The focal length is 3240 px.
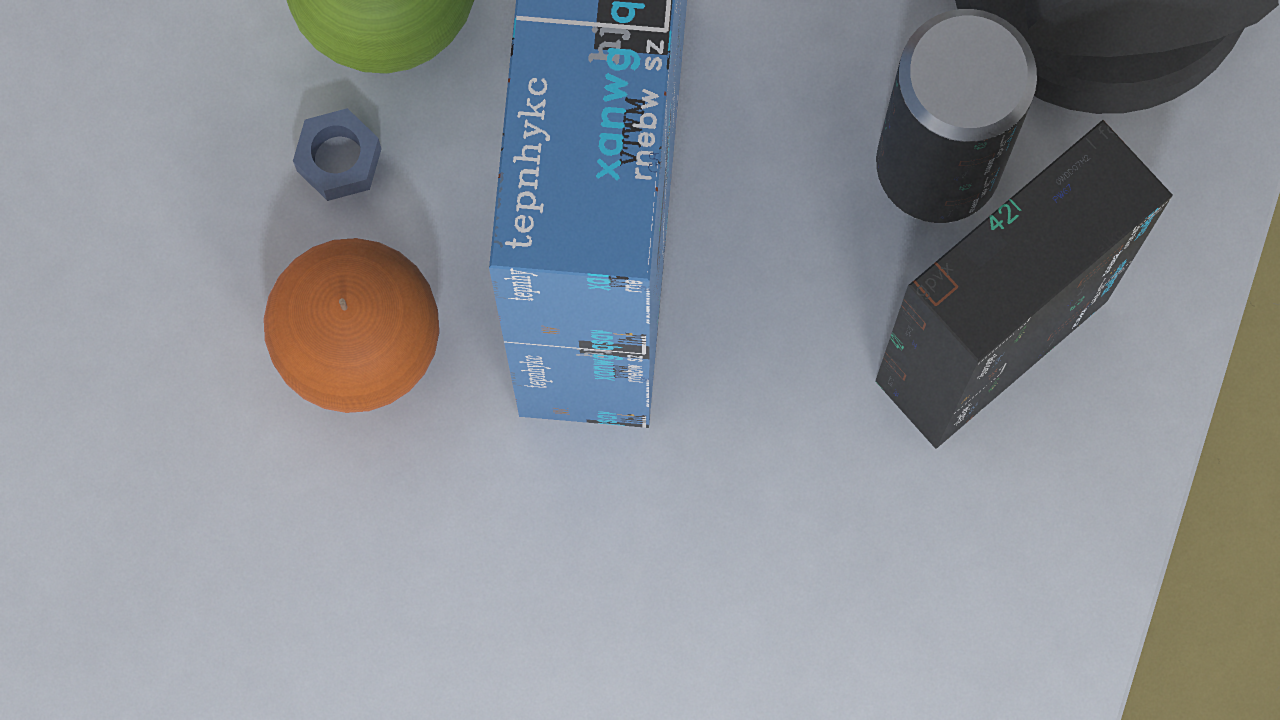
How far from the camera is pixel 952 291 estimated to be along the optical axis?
1.18 meters

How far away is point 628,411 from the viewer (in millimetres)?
1314

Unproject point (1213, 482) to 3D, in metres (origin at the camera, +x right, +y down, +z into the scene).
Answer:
(0.371, 0.079, 2.096)

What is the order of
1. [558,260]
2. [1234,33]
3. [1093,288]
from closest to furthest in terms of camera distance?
[558,260], [1093,288], [1234,33]

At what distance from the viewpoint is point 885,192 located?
4.467 ft

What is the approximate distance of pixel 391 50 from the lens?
52.23 inches

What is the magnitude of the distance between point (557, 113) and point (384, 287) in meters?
0.22

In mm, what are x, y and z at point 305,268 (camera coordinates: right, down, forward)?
(-134, -37, 1301)

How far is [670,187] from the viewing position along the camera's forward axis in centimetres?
136.7

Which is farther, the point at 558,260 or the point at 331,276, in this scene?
the point at 331,276

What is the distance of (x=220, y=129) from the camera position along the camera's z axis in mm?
1373

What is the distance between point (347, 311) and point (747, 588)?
20.1 cm

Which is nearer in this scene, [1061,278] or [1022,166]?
[1061,278]

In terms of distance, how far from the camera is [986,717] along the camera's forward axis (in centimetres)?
132.1

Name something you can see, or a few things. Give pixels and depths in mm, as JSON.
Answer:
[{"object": "nut", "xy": [326, 131], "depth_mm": 1361}]

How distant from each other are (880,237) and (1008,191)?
0.190ft

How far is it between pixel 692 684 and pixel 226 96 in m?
0.32

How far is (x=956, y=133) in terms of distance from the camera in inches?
48.64
